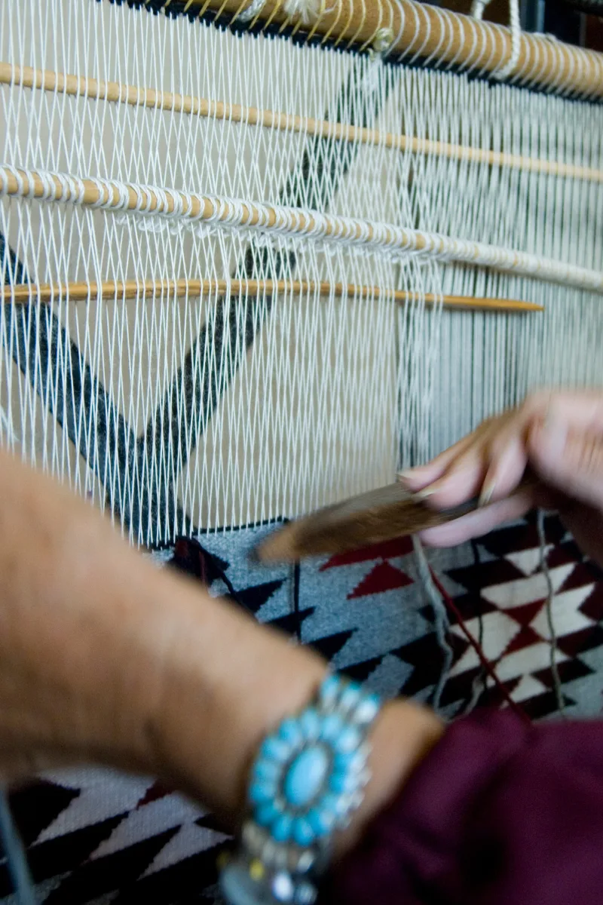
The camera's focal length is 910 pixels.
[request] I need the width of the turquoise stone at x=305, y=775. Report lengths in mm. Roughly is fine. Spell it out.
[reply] ten millimetres
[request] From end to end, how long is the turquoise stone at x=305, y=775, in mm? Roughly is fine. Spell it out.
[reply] nineteen millimetres
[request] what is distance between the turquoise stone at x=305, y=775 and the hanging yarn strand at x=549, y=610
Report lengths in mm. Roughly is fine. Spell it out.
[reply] three hundred fifty-seven millimetres
